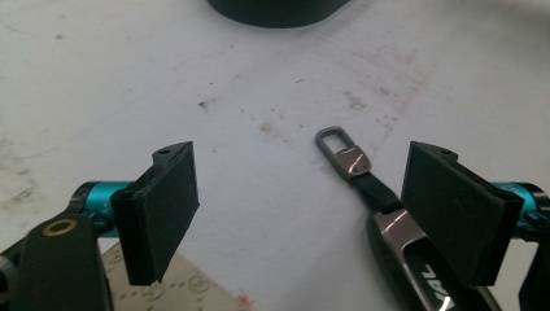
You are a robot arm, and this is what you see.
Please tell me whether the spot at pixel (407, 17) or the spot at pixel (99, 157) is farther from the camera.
the spot at pixel (407, 17)
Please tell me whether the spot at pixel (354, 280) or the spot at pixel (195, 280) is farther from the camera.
the spot at pixel (354, 280)
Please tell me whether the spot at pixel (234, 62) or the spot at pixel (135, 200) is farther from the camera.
the spot at pixel (234, 62)
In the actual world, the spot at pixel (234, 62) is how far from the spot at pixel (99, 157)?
0.128 metres
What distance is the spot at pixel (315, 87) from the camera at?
0.230 metres
